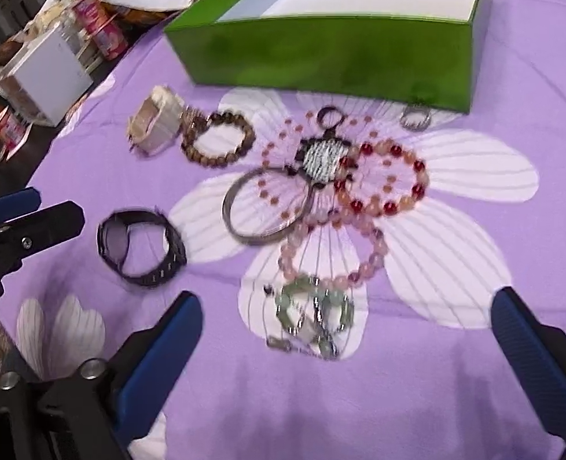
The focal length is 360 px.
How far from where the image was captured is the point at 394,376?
156 mm

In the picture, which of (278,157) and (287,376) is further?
(278,157)

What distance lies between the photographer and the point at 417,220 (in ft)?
0.628

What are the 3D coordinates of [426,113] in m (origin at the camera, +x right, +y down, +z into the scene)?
(0.100, -0.082, 0.227)

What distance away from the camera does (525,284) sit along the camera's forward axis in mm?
150

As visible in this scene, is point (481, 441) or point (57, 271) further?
point (57, 271)

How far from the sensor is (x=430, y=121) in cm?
22.2

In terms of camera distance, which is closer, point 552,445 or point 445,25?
point 552,445

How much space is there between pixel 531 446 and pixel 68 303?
32.9 cm

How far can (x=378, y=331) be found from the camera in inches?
6.69

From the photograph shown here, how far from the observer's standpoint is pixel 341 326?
0.579ft

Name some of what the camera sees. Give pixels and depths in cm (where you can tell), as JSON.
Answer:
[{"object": "black watch", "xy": [142, 247], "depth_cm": 25.6}, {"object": "green bead bracelet", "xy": [315, 317]}, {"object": "small ring", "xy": [416, 117]}]

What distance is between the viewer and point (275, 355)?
183mm

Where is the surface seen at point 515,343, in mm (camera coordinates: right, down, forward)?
(66, 36, 85)

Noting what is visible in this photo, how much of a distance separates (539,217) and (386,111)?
0.132m

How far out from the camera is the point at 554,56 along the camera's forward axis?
212mm

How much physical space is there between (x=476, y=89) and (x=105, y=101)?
1.440ft

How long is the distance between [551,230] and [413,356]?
0.104 m
